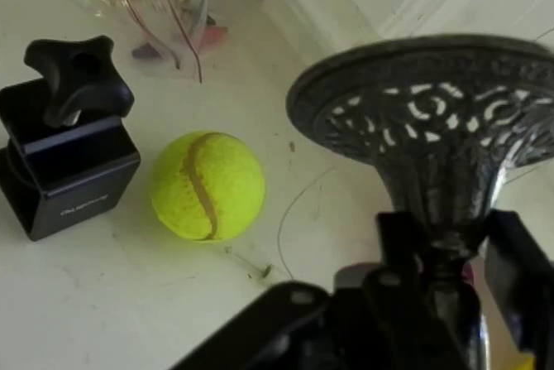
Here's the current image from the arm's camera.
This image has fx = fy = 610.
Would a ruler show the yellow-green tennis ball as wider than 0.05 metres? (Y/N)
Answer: Y
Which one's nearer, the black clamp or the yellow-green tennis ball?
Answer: The black clamp
